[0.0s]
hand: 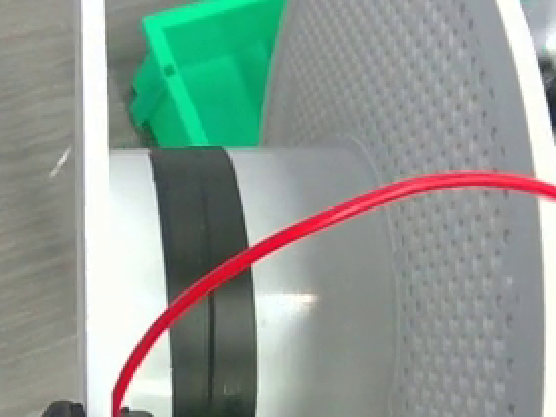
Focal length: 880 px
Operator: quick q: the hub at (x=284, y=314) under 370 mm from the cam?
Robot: yes
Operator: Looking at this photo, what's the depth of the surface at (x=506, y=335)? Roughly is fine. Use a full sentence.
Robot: The estimated depth of the surface at (x=506, y=335) from the camera is 135 mm.
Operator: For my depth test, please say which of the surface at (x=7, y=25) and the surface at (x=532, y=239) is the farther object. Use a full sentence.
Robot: Seen from the camera, of the surface at (x=7, y=25) and the surface at (x=532, y=239) the further one is the surface at (x=7, y=25).
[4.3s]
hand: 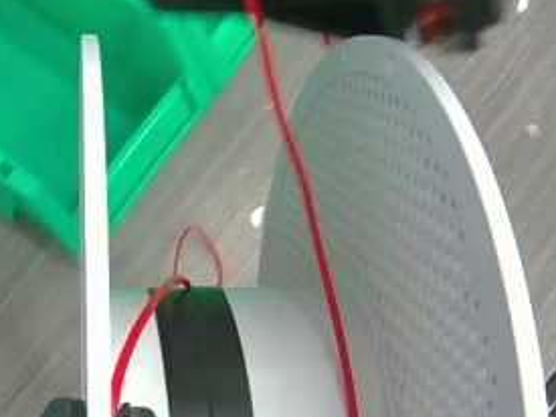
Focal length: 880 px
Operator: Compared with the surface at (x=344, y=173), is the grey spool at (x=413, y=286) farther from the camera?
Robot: no
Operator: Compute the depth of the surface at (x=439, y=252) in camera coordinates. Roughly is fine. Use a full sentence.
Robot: Seen from the camera, the surface at (x=439, y=252) lies at a depth of 160 mm.
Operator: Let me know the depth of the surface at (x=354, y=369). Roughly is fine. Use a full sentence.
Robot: Judging by eye, the surface at (x=354, y=369) is 187 mm from the camera.
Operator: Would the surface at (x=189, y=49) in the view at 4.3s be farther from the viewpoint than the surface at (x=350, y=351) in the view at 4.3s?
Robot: yes
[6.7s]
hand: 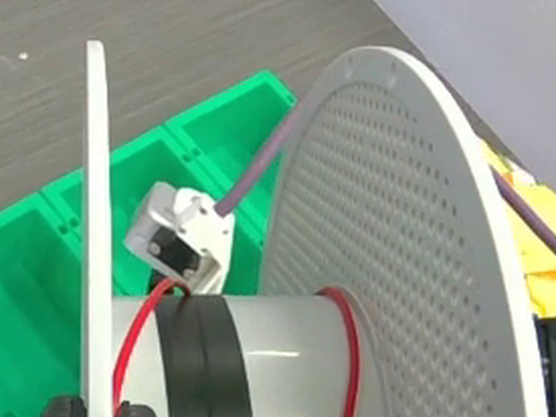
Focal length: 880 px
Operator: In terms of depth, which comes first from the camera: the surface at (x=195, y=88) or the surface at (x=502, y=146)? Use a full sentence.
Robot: The nearer to the camera, of the surface at (x=195, y=88) and the surface at (x=502, y=146), is the surface at (x=195, y=88).
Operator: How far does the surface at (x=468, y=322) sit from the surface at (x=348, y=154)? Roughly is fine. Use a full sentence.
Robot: The vector from the surface at (x=348, y=154) to the surface at (x=468, y=322) has a length of 63 mm.
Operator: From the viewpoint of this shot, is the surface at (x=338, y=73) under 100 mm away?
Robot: no
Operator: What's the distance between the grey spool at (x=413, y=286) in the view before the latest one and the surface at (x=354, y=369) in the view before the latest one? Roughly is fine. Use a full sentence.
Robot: The actual distance between the grey spool at (x=413, y=286) in the view before the latest one and the surface at (x=354, y=369) in the view before the latest one is close to 28 mm.
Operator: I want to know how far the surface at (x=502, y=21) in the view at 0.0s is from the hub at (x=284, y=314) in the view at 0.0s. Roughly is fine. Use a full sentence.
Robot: The real-world distance between the surface at (x=502, y=21) in the view at 0.0s and the hub at (x=284, y=314) in the view at 0.0s is approximately 65 mm.
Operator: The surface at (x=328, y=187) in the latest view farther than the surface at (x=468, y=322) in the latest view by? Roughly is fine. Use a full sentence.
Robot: The difference in camera distance, the surface at (x=328, y=187) in the latest view minus the surface at (x=468, y=322) in the latest view, is 64 mm.
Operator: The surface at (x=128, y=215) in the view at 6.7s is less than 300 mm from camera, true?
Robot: no
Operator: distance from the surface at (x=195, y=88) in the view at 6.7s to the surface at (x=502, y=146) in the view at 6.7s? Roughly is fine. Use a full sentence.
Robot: The estimated distance from the surface at (x=502, y=146) in the view at 6.7s to the surface at (x=195, y=88) in the view at 6.7s is 333 mm.
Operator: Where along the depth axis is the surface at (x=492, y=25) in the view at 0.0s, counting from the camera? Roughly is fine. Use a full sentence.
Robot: Along the camera's viewing axis, the surface at (x=492, y=25) in the view at 0.0s is 143 mm out.
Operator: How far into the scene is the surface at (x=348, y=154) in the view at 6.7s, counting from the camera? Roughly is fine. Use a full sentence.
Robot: Along the camera's viewing axis, the surface at (x=348, y=154) in the view at 6.7s is 202 mm out.
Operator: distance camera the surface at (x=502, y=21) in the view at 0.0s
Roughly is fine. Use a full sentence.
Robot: The surface at (x=502, y=21) in the view at 0.0s sits 141 mm from the camera.
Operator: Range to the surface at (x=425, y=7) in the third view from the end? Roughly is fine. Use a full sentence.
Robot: Along the camera's viewing axis, the surface at (x=425, y=7) in the third view from the end is 163 mm out.
